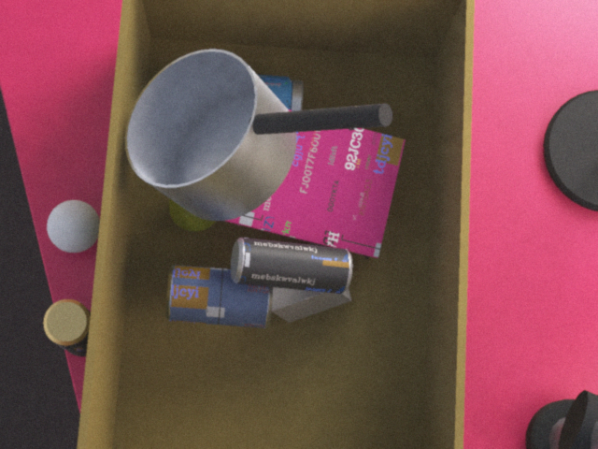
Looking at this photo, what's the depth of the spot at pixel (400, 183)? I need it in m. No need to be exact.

Maybe 1.4 m.

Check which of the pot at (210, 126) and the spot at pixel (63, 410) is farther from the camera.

The spot at pixel (63, 410) sits farther back.

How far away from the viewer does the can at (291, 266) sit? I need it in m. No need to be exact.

Around 1.3 m.

